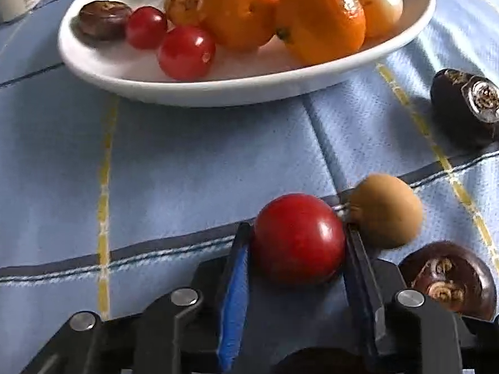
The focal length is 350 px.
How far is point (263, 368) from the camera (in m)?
0.10
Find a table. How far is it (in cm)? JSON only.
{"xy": [18, 185], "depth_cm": 14.4}
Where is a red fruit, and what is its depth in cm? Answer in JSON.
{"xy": [299, 238], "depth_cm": 10.1}
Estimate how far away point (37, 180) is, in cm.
14.6
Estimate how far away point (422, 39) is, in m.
0.21
